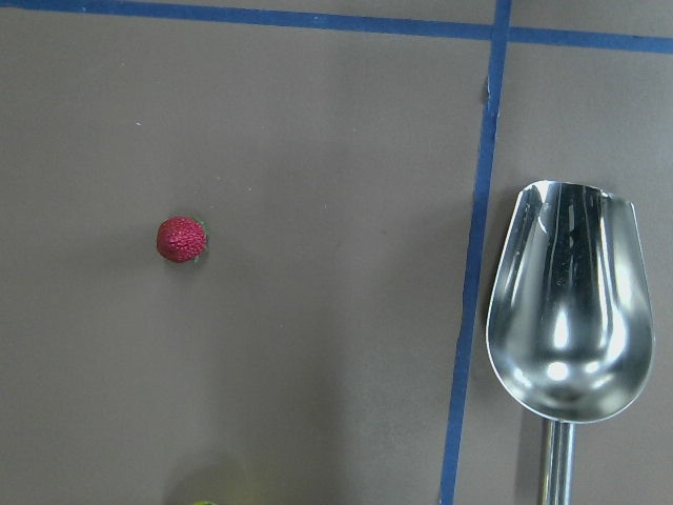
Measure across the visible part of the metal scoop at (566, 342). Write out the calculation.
True span ~ 9.8 cm
Edge pixels: (487, 342), (653, 342)
Span in pixels = 653 - 487 = 166 px
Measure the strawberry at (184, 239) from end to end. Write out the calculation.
True span ~ 3.1 cm
Edge pixels: (157, 239), (206, 239)
Span in pixels = 206 - 157 = 49 px
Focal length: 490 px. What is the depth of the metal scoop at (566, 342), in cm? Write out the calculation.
Distance = focal length * true span / span in pixels = 490 * 9.8 / 166 = 28.9 cm
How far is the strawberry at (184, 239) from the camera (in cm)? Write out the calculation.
Distance = focal length * true span / span in pixels = 490 * 3.1 / 49 = 31.0 cm
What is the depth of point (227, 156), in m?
0.336
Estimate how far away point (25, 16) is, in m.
0.341
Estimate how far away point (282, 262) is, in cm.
33.8
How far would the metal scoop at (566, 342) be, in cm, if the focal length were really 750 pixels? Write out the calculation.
Distance = focal length * true span / span in pixels = 750 * 9.8 / 166 = 44.3 cm
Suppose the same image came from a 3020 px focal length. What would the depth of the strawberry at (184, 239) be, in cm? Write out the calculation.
Distance = focal length * true span / span in pixels = 3020 * 3.1 / 49 = 191.1 cm
